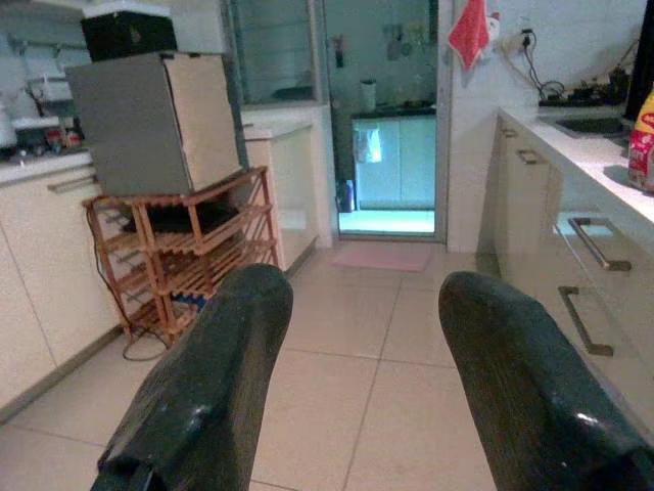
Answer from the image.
what is distance of the point at [174, 201] to the camera
Options: 0.70 meters | 1.23 meters
1.23 meters

Give me the depth of the point at [89, 194].
Options: 1.31 meters | 2.31 meters
1.31 meters

What is the depth value of the point at [242, 247]?
Options: 5.50 meters | 0.87 meters | 2.97 meters | 1.61 meters
1.61 meters

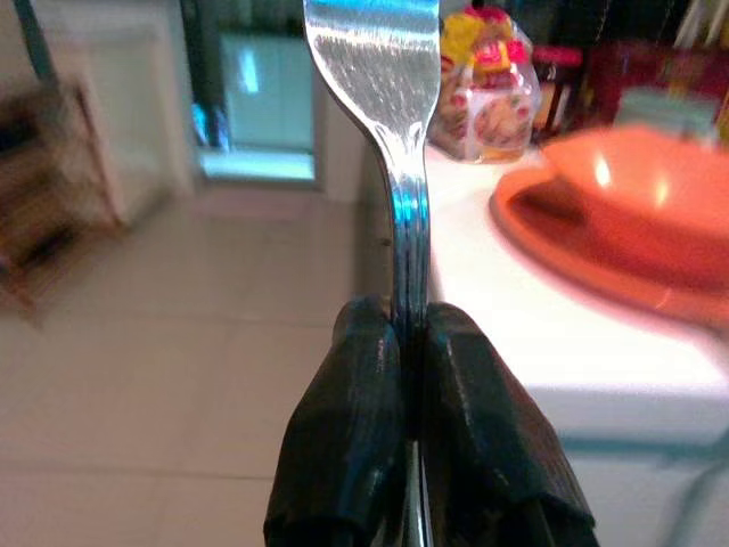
what is distance of the point at [525, 149] to the camera
Options: 0.93 meters | 0.51 meters
0.51 meters

Give me the depth of the point at [685, 135].
Options: 0.22 meters | 0.76 meters | 0.41 meters | 1.43 meters
0.41 meters

What is the depth value of the point at [646, 124]?
Options: 0.42 meters | 0.62 meters | 0.29 meters | 0.90 meters
0.42 meters

